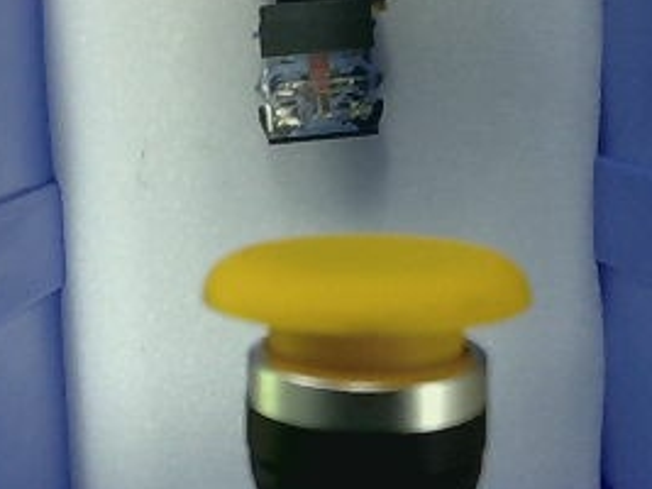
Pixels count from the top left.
Give me the depth of the yellow cap seen at (367, 306). Answer in cm.
15.2
Determine whether pixel (240, 275) or pixel (445, 84) is closer to the camera.
pixel (240, 275)
Find the depth of pixel (201, 167). Answer in cm.
34.5
